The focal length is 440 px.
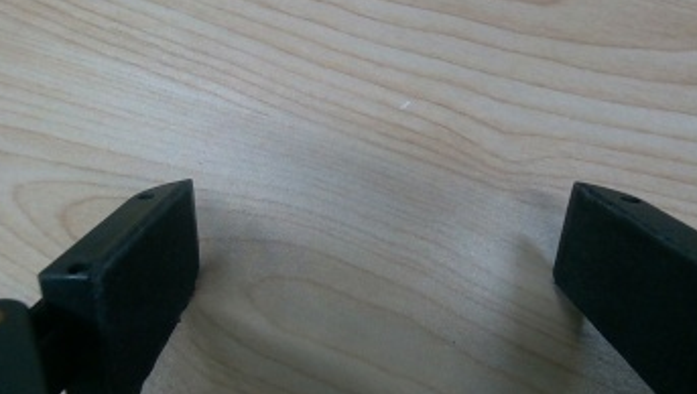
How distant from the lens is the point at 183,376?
92 mm

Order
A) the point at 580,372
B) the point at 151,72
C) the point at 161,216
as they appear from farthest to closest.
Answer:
1. the point at 151,72
2. the point at 580,372
3. the point at 161,216

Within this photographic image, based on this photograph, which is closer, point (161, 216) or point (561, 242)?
point (161, 216)

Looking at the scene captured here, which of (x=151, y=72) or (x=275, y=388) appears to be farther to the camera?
(x=151, y=72)

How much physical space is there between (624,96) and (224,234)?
0.12 m

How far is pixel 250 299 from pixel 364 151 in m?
0.05

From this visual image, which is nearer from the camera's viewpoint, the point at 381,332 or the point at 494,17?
the point at 381,332

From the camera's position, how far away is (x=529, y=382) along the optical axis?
0.307 feet

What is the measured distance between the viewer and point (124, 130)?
4.62 inches

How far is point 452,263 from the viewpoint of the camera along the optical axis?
104mm

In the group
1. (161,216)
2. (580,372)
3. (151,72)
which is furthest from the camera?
(151,72)

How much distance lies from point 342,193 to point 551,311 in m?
0.06

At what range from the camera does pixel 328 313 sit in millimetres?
98

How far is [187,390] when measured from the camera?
9.1cm

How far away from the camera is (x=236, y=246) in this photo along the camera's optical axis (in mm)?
104

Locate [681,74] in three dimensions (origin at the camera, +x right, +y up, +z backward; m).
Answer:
(0.097, 0.036, -0.130)

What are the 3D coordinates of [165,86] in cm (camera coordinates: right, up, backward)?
(-5.3, 3.2, -12.4)

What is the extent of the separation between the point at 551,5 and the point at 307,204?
10.4 centimetres

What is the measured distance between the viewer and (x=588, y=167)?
0.12 metres

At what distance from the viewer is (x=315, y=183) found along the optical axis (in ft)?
0.37

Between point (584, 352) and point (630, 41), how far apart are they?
9.6 centimetres

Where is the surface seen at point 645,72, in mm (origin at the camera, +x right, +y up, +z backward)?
(86, 37, -130)

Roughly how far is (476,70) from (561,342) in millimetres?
76
